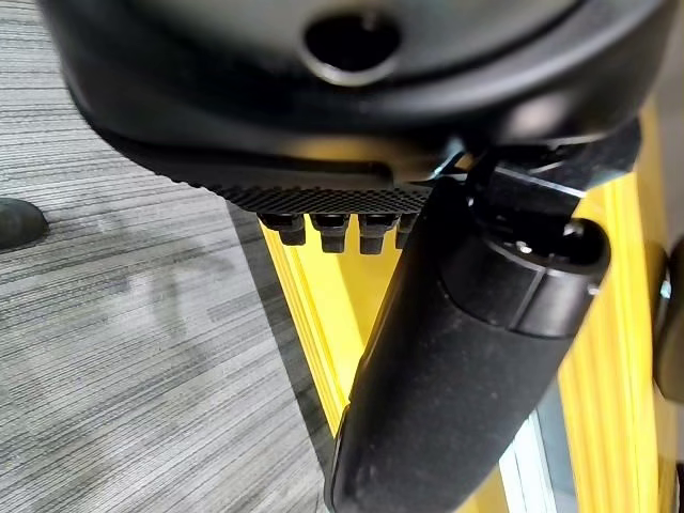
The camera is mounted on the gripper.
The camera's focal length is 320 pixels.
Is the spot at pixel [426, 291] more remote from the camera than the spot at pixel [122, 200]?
no
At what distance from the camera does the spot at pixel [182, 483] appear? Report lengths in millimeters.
I'd estimate 570 millimetres.
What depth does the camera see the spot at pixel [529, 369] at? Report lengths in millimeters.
Roughly 70 millimetres.
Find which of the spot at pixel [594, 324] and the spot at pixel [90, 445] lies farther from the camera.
The spot at pixel [90, 445].
